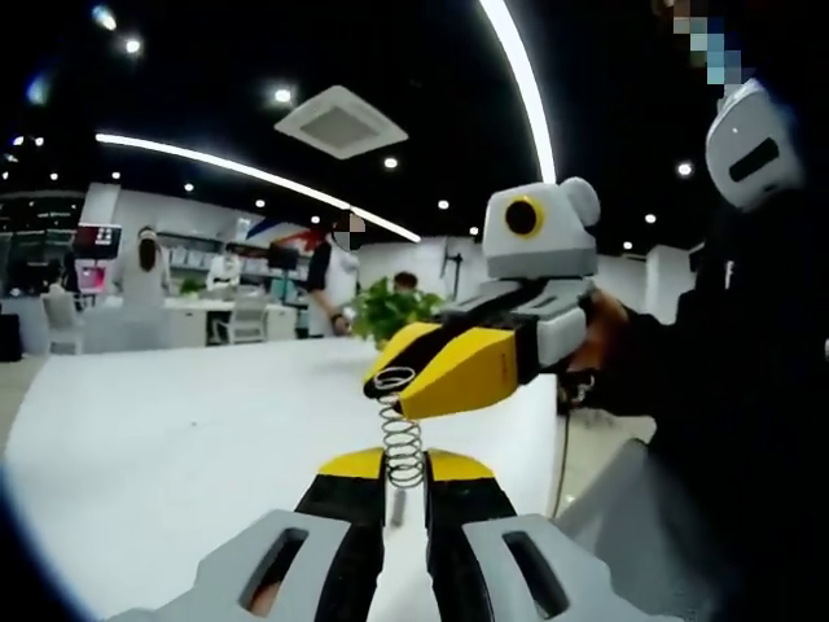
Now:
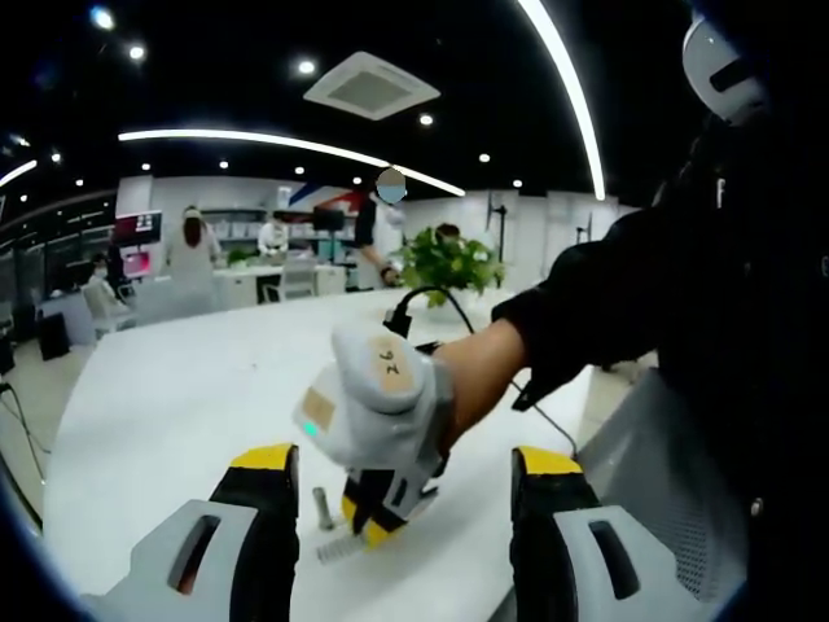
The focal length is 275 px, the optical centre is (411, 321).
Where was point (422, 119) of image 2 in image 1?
[387, 162]
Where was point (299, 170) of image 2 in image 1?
[260, 203]
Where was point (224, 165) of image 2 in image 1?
[189, 187]
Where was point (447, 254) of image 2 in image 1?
[402, 308]
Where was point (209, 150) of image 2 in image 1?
[177, 170]
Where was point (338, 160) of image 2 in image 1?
[299, 196]
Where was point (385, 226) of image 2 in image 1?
[338, 271]
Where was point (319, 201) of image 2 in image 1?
[276, 237]
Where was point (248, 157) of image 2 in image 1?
[212, 183]
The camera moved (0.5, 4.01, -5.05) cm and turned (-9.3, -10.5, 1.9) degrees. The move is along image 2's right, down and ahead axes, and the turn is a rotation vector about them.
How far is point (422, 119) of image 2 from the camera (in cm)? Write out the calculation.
Same point in image 1: (387, 162)
Lens distortion: too large to triangulate
Depth by eye ≈ 297.3 cm
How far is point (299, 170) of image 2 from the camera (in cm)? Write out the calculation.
Same point in image 1: (260, 203)
Lens distortion: too large to triangulate
Depth by eye ≈ 480.5 cm
